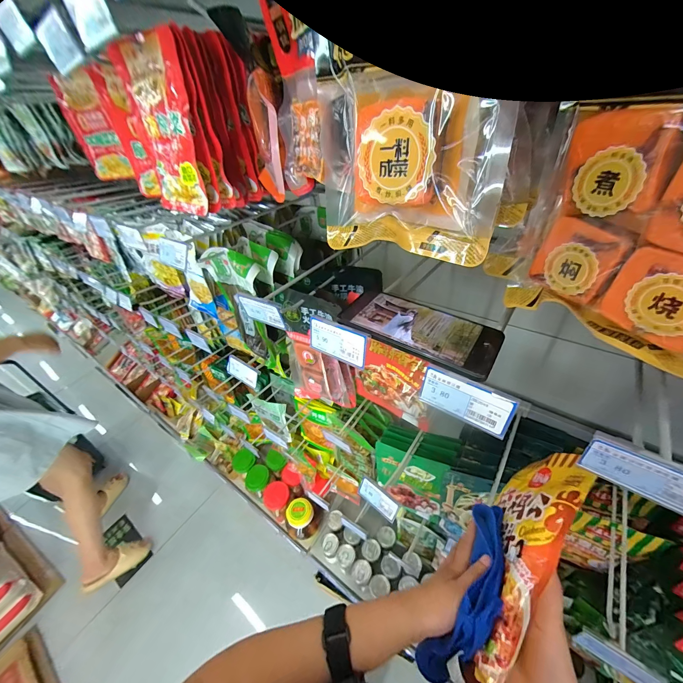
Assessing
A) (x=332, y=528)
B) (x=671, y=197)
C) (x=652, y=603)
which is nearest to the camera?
(x=671, y=197)

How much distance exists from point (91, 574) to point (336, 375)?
5.047 ft

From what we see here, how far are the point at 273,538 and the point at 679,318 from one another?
151.2cm

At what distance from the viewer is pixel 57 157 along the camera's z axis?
87.1 centimetres

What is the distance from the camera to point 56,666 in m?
1.11

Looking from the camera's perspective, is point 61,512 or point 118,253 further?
point 61,512

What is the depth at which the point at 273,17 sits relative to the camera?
9.92 inches

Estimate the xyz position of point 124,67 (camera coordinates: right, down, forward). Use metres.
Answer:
(-0.253, -0.319, 0.344)

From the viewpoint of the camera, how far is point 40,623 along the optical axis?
1201mm

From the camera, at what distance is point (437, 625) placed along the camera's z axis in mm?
301

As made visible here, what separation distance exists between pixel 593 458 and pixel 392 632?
0.26m

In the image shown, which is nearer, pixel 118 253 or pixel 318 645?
pixel 318 645

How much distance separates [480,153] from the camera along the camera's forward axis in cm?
18.2

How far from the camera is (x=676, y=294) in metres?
0.18

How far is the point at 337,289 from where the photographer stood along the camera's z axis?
0.54m

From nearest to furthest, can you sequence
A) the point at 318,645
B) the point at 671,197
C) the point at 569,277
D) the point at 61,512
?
the point at 671,197 → the point at 569,277 → the point at 318,645 → the point at 61,512

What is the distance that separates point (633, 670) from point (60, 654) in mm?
1807

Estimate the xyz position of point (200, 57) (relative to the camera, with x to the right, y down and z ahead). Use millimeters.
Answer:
(-147, -295, 308)

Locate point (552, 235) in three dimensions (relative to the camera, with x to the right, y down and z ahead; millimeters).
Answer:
(172, -86, 241)

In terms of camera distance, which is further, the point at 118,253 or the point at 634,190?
the point at 118,253

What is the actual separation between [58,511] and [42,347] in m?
1.38

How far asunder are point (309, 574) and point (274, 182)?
52.74 inches

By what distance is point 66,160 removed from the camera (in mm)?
900
